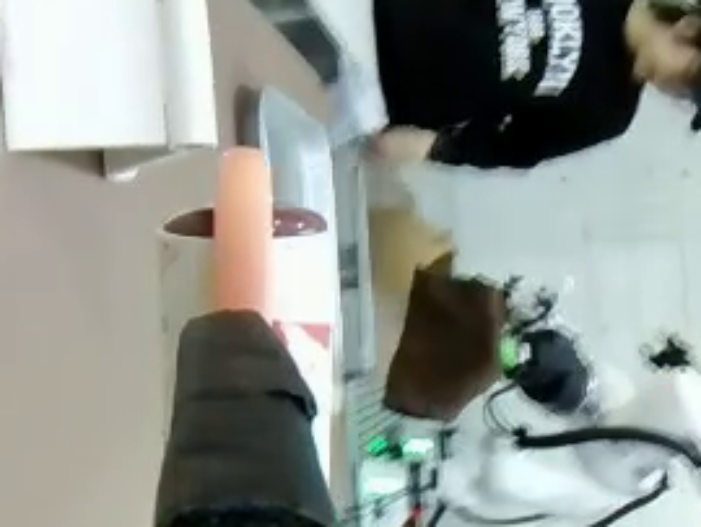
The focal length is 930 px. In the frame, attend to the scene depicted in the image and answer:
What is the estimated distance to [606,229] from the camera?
4.053 meters

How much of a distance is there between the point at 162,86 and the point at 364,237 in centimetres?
198.2

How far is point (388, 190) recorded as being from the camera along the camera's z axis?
2.686 meters

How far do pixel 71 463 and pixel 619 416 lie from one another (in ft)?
2.644

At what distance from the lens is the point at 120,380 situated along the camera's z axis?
0.576 metres

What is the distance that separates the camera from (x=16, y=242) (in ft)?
1.521

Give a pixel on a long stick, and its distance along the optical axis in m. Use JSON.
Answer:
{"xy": [242, 401], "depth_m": 0.116}

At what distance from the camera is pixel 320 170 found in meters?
1.186

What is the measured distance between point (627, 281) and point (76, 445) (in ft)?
12.363

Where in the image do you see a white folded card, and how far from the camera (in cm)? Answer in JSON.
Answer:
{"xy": [94, 61], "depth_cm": 48.1}

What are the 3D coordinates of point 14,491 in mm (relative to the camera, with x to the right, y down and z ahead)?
(-168, 112, 437)

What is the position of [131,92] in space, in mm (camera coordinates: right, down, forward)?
(-114, -94, 488)

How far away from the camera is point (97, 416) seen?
538 mm

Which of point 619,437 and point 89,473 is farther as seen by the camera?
point 619,437

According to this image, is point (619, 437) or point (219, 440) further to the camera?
point (619, 437)

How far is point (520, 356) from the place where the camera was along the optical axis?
3.462 ft

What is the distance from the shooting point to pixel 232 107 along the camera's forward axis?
882 mm

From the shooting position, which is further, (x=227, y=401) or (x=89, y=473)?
(x=89, y=473)

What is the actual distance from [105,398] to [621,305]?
3723 millimetres

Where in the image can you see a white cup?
(302, 307)
